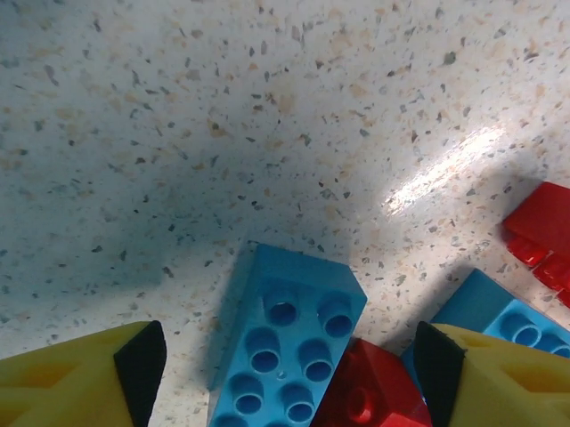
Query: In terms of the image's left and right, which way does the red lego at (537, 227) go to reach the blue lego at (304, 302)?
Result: left
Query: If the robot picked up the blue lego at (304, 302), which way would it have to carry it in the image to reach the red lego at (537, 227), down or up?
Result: up
